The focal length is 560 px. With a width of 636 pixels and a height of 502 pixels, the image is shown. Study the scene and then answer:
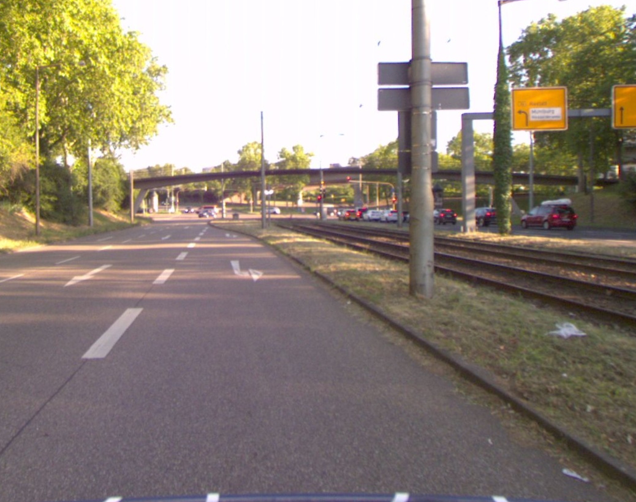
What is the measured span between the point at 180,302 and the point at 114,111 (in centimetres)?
3693

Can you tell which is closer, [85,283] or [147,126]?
[85,283]

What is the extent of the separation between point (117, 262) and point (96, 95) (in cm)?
3237

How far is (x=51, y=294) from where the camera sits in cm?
1071

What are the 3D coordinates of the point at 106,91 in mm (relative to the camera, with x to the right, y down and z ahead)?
(-17032, -11966, 38726)

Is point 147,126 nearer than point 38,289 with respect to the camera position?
No

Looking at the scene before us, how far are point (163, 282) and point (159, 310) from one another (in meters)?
3.57

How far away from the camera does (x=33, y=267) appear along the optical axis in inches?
629

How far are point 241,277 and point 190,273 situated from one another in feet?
5.83

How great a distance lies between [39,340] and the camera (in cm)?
684

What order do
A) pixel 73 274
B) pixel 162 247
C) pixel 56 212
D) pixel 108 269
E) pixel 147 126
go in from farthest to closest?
pixel 147 126, pixel 56 212, pixel 162 247, pixel 108 269, pixel 73 274

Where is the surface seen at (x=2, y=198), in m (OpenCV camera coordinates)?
(-23.67, -3.67, 35.81)

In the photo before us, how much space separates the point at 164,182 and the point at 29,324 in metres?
70.5

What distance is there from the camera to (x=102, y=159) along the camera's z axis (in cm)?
6098

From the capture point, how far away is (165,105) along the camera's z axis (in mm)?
65011

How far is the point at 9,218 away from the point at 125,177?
114 ft

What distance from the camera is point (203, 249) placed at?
22.5 m

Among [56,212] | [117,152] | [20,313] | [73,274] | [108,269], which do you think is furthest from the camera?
[117,152]

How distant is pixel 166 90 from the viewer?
6703 centimetres

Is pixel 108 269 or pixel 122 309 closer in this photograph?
pixel 122 309

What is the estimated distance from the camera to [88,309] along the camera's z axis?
900 cm

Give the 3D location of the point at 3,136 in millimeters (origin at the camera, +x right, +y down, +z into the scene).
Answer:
(-15905, -5459, 23962)

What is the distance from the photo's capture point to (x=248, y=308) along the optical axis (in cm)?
918
